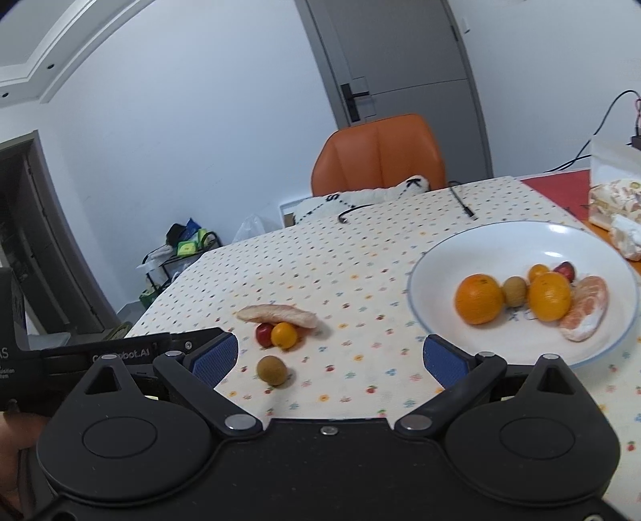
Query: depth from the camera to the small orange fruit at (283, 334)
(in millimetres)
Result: 274 mm
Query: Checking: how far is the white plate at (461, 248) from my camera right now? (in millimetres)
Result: 291 mm
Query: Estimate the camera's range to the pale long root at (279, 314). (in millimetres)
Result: 289 mm
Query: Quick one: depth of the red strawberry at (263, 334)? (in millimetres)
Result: 289 mm
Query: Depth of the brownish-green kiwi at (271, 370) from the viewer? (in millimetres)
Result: 235 mm
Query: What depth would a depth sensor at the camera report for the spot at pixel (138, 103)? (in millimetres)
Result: 1583 mm
